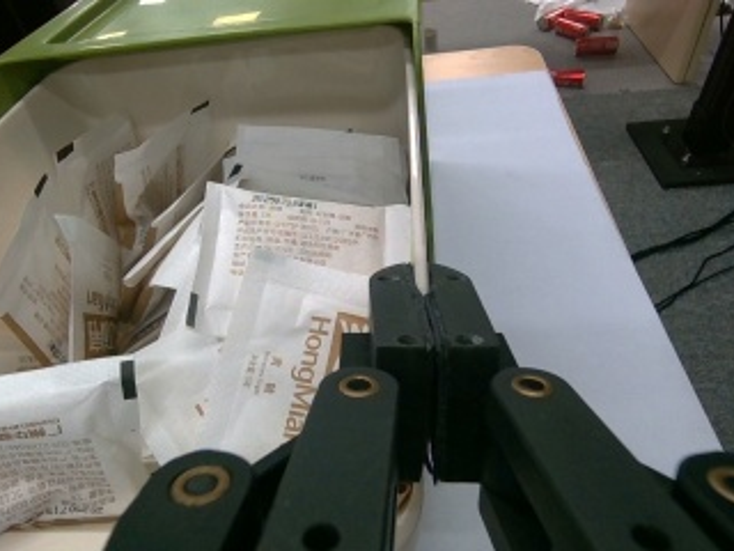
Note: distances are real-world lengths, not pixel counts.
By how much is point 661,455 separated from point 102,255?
8.40 inches

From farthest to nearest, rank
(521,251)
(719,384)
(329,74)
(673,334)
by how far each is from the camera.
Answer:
(673,334), (719,384), (521,251), (329,74)

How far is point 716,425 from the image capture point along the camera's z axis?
0.84 metres

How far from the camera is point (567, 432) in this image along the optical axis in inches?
2.38

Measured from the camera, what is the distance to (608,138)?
4.732 feet

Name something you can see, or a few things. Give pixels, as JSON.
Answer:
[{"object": "cream drawer", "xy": [411, 148]}]

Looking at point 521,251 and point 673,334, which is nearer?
point 521,251

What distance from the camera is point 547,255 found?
0.24 m

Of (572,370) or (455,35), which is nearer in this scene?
(572,370)

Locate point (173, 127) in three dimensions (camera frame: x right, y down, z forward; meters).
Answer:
(-0.074, -0.056, 0.191)

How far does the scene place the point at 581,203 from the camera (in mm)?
268

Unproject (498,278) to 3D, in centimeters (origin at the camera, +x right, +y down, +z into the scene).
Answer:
(6.3, 0.2, 23.9)

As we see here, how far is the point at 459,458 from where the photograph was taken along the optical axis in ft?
0.26

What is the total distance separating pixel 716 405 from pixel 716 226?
1.619ft

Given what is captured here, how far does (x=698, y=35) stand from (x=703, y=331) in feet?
3.60

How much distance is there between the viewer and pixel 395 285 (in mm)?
99

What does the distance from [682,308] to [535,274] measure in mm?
963

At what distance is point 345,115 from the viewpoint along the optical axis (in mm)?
189
